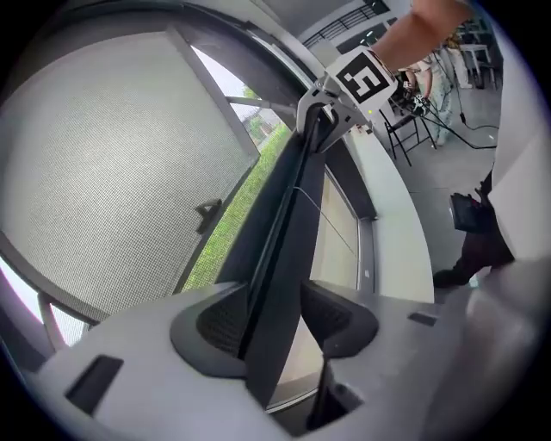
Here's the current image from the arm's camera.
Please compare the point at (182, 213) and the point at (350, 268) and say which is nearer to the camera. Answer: Of the two, the point at (182, 213) and the point at (350, 268), the one nearest the camera is the point at (182, 213).
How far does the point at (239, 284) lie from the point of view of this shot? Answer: Measured from the camera, the point at (239, 284) is 8.5 cm away.
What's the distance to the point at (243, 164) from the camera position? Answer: In this image, the depth of the point at (243, 164) is roughly 53.8 cm.
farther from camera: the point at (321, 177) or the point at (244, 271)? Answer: Given the point at (321, 177) and the point at (244, 271), the farther one from the lens is the point at (321, 177).
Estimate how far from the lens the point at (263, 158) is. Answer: From the viewpoint of this photo, the point at (263, 158) is 61.7 cm away.
